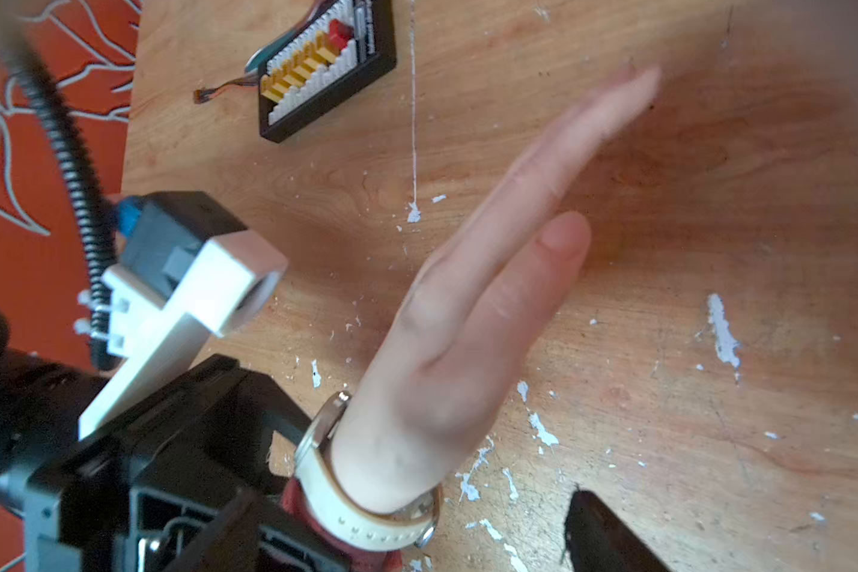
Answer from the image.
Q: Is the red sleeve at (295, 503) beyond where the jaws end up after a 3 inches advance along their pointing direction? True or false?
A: False
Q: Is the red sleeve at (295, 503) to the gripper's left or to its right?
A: Hmm, left.
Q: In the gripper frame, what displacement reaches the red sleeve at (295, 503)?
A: Move 1.7 inches to the left, 1.6 inches down and 1.3 inches forward.
